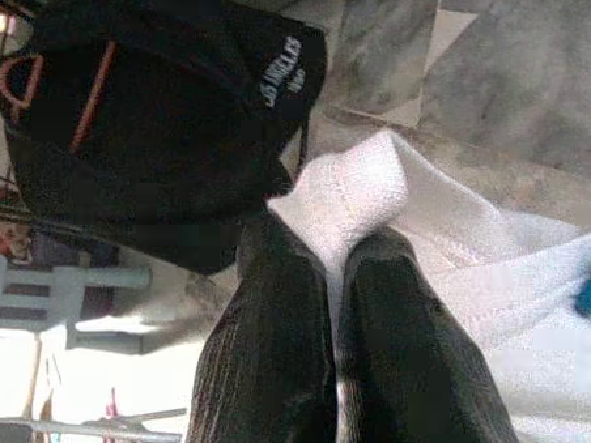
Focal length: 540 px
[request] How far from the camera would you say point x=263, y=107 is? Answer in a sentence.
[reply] I'd estimate 736 mm.
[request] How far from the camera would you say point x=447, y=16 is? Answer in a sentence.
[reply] I'd estimate 999 mm.
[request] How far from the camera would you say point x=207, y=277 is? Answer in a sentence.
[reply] I'd estimate 1454 mm.
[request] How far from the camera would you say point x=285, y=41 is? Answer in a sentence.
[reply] I'd estimate 718 mm.
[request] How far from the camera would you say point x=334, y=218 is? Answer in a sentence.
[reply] I'd estimate 82 mm.
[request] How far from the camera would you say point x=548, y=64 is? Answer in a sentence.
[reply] I'd estimate 846 mm.
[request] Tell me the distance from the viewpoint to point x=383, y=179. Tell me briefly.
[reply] Looks like 84 mm.
